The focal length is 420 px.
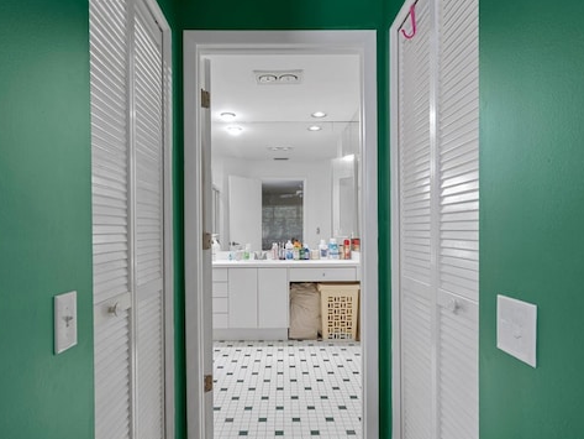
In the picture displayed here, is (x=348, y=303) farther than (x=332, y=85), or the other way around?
(x=348, y=303)

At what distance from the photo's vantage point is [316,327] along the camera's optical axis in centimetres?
437

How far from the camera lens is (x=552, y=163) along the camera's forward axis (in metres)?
0.76

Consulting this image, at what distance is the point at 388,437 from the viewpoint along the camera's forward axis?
6.32 feet

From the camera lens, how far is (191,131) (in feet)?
6.42

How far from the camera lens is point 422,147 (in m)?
1.57

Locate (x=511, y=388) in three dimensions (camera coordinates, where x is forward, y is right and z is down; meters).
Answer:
(0.90, 0.47, 0.37)

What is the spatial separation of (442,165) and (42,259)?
1155 millimetres

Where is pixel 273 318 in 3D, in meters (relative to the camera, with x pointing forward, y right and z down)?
(4.21, -0.19, 1.00)

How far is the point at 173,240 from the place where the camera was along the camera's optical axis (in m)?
1.83

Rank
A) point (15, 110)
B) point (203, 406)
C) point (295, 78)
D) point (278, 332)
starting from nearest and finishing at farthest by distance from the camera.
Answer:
point (15, 110) → point (203, 406) → point (295, 78) → point (278, 332)

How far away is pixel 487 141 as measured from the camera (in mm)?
1017

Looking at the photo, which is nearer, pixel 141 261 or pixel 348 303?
pixel 141 261

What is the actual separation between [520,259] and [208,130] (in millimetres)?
1612

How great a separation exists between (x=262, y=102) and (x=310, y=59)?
0.89m

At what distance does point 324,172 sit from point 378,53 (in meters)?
3.19

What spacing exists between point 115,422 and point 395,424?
120 cm

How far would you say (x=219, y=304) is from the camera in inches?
164

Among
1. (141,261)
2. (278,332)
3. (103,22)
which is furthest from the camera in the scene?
(278,332)

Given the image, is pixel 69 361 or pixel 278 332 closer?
pixel 69 361

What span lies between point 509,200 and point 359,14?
1.42 metres

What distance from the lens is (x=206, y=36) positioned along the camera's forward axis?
1964 mm

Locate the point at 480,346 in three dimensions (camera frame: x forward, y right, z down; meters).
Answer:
(1.06, 0.48, 0.32)
